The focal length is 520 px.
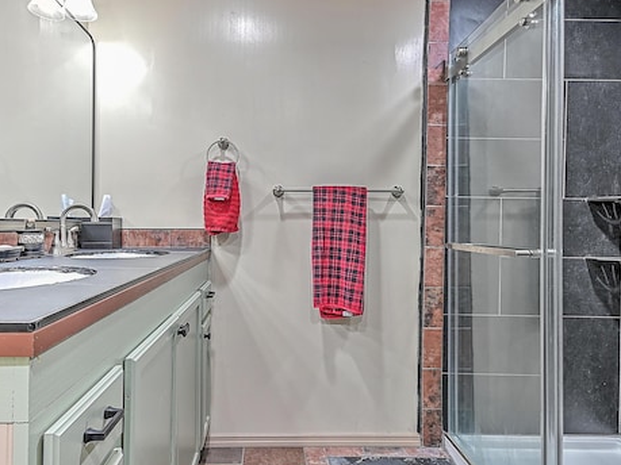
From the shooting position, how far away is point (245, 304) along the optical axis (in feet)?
7.83

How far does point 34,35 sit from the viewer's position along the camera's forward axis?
6.33 ft

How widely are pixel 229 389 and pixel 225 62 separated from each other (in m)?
1.50

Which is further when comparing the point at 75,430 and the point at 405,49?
the point at 405,49

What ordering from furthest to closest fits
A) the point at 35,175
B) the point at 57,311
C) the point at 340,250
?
1. the point at 340,250
2. the point at 35,175
3. the point at 57,311

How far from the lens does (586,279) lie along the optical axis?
246 cm

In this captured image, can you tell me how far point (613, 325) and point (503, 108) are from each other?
3.91 ft

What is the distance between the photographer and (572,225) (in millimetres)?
2462

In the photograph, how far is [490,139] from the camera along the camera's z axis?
2.05 metres

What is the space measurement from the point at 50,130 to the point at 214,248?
843 millimetres

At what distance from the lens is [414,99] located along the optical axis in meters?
2.43

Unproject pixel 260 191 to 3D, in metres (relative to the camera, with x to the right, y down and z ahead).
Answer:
(-0.23, -0.19, 2.39)

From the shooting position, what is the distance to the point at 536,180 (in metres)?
1.70

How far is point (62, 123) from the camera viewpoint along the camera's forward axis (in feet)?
6.98

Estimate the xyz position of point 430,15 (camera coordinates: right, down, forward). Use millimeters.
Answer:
(544, -988, 2405)

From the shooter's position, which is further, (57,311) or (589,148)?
(589,148)

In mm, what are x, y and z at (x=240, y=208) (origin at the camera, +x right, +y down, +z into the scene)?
(-320, -107, 2351)

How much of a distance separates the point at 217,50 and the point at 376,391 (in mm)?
1725

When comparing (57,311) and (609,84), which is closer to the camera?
(57,311)

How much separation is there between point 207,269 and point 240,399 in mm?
627

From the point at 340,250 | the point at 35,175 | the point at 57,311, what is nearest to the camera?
the point at 57,311

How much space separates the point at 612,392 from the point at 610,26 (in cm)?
165

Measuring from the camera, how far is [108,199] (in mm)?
2252
